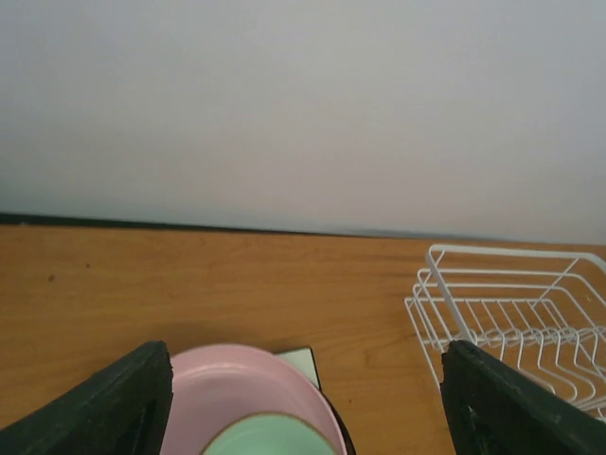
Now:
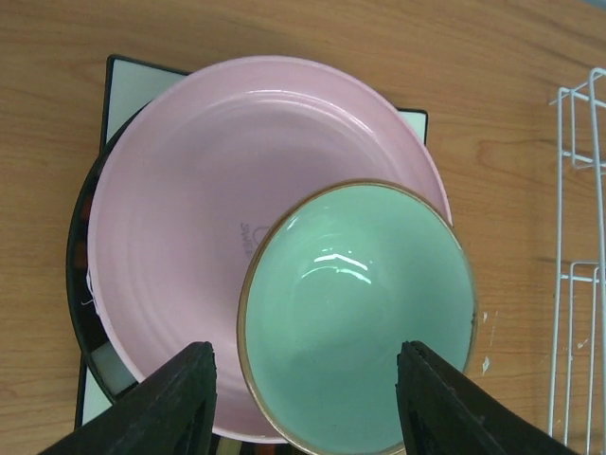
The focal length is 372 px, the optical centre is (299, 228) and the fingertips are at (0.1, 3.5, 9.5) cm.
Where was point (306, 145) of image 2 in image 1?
[227, 396]
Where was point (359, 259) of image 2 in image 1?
out of view
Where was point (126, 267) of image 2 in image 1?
out of view
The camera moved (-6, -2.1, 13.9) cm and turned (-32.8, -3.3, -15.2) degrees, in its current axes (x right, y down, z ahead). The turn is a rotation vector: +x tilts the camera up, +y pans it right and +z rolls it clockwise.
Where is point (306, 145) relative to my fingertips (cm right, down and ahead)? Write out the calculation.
Same point in image 1: (227, 396)
Lens distortion: small
With the camera's turn undone = (227, 396) rotated by (32.8, 3.3, 15.2) degrees = (243, 154)
Parallax in x = 243 - 306 = -63 px
Pixels from centre = 243 - 299 = -56 px
Depth = (focal length · move right - pixels from centre · move ahead) / parallax = (372 · (-6) - (-56) · 13.9) / (-63) = (-2232 - (-778.4)) / (-63) = -1453.6 / (-63) = 23.1 cm
Right of the camera = (x - centre x) · depth / focal length = (306 - 299) · 23.1 / 372 = 0.4 cm
Down from the camera = (y - centre y) · depth / focal length = (145 - 228) · 23.1 / 372 = -5.2 cm
From the fingertips = (right, down, depth) - fingertips = (0.4, -5.2, 23.1) - (0.1, 3.5, 9.5) = (0.3, -8.7, 13.6) cm
Would the fingertips close on that exact spot? no
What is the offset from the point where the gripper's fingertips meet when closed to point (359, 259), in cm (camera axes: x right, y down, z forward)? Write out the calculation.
Same point in image 1: out of view, so can't triangulate
Depth by eye ≈ 18.4 cm
Right of the camera = (x - centre x) · depth / focal length = (359 - 299) · 18.4 / 372 = 3.0 cm
Down from the camera = (y - centre y) · depth / focal length = (259 - 228) · 18.4 / 372 = 1.5 cm
From the fingertips = (right, down, depth) - fingertips = (3.0, 1.5, 18.4) - (0.1, 3.5, 9.5) = (2.9, -2.0, 8.9) cm
Would the fingertips close on that exact spot? no
